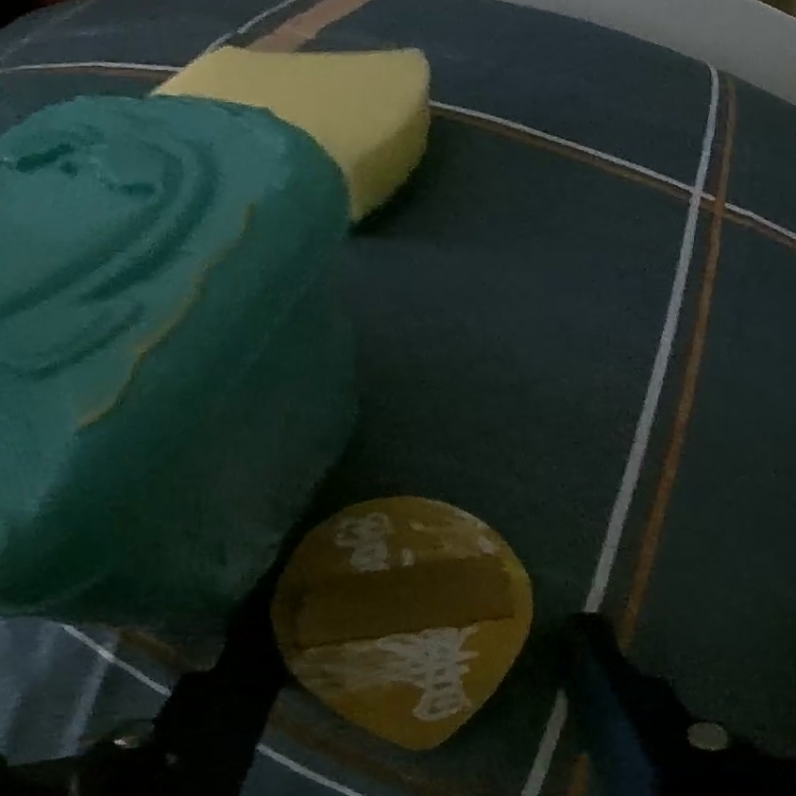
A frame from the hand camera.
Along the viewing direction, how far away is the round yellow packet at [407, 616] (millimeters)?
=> It's roughly 108 mm from the lens.
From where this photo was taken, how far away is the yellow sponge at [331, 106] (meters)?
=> The yellow sponge at [331, 106] sits about 0.145 m away.
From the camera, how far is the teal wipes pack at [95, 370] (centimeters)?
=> Its depth is about 5.4 cm.
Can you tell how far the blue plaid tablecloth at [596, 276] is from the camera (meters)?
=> It's roughly 0.159 m from the lens.
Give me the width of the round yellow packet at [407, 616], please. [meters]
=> About 0.048 m, judging by the image.
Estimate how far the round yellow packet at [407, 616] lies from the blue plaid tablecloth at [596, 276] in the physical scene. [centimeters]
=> I get 11.3 cm.
